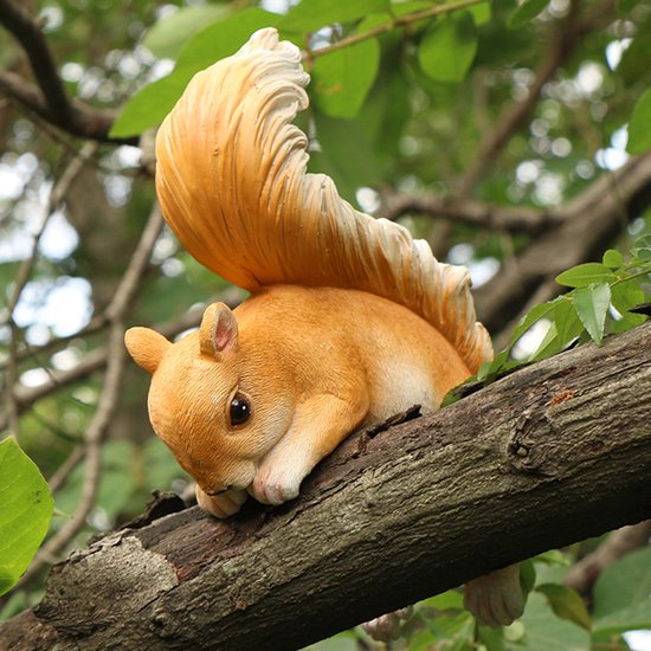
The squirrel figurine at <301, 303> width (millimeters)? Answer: Approximately 128 mm.
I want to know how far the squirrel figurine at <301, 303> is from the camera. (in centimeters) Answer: Approximately 60 cm.
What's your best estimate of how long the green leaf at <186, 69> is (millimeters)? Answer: Approximately 87 mm.
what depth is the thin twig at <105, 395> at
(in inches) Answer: Approximately 37 in.
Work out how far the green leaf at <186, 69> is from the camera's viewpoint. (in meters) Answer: Approximately 0.70 m.
